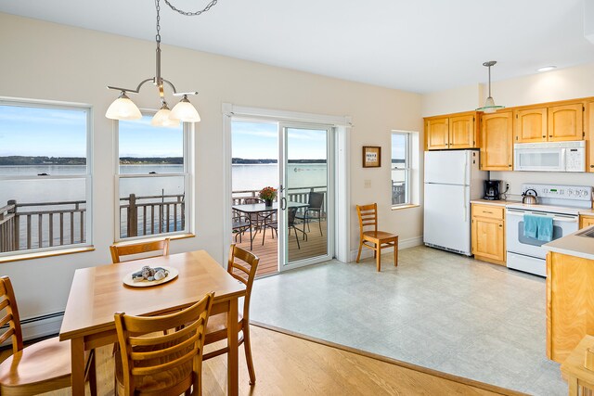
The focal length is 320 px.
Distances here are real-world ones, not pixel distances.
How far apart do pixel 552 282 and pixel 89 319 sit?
113 inches

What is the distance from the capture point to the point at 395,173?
5613 mm

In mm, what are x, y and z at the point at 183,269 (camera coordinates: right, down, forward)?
(-792, 498, 2242)

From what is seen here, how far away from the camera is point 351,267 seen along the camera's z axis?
4570 mm

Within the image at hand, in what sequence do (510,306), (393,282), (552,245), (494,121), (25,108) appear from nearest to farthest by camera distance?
(552,245) → (25,108) → (510,306) → (393,282) → (494,121)

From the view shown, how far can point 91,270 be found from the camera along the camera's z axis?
7.22 feet

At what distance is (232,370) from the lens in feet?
6.12

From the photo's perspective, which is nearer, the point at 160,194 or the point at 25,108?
the point at 25,108

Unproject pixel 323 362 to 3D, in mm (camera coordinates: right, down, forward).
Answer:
(197, 1223, 2396)

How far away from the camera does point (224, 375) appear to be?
227 cm

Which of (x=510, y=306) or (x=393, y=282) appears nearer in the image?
(x=510, y=306)

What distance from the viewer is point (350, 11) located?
263cm

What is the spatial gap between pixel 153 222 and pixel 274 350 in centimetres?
184

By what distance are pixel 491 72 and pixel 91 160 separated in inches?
194

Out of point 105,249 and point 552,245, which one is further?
point 105,249

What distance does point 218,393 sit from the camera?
208 centimetres

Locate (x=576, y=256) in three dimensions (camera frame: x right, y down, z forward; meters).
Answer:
(1.82, 0.38, 2.10)

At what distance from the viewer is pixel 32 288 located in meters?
2.72

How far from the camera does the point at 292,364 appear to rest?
7.82ft

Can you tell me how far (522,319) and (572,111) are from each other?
2.87 metres

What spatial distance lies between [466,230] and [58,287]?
203 inches

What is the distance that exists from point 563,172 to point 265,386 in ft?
15.1

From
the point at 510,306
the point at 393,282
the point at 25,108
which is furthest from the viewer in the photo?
the point at 393,282
